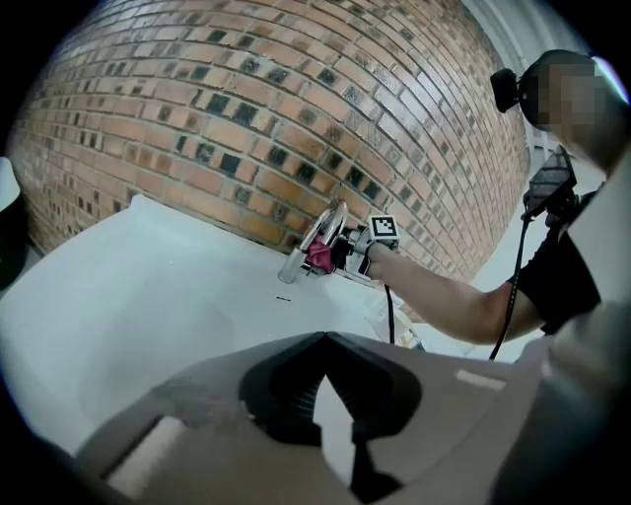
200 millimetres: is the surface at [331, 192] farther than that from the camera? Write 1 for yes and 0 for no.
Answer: 1
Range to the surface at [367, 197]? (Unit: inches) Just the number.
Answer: 16.2
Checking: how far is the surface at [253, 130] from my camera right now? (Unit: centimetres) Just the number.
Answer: 26.9
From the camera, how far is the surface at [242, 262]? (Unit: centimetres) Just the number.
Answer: 36.8
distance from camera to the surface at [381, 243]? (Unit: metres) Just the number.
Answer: 0.311
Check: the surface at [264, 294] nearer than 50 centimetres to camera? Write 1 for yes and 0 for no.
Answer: 1
